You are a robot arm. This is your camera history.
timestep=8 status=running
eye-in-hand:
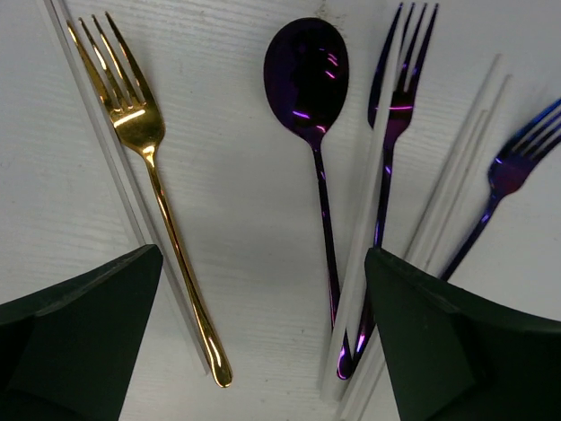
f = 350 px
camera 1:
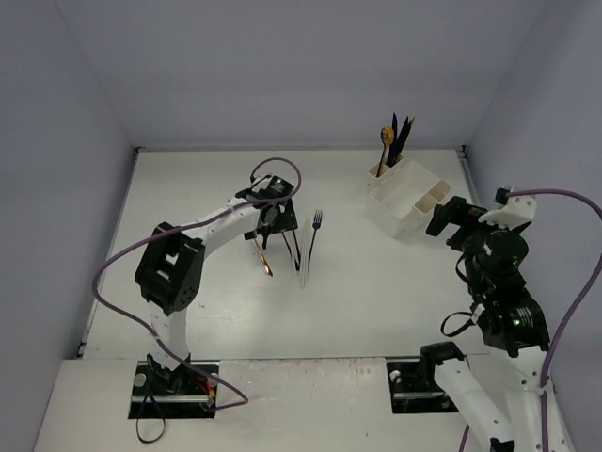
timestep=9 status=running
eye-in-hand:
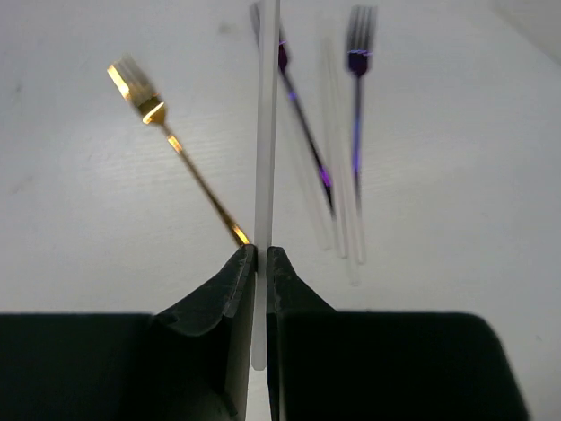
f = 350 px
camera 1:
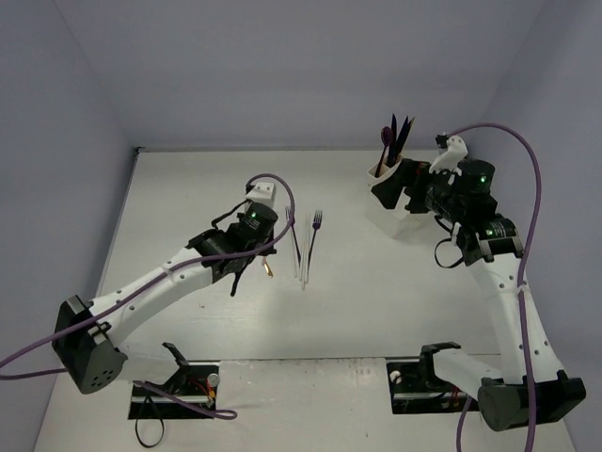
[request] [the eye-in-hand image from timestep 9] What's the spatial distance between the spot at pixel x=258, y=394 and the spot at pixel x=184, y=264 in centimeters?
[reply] Around 13.6 cm, point to point.
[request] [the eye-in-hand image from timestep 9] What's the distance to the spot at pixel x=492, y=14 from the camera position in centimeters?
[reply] Around 35.0 cm.
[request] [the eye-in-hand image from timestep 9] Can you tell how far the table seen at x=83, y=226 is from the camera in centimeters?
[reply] Roughly 30.6 cm from the viewpoint.
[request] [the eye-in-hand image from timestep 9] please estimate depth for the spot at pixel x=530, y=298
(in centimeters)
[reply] 34.2 cm.
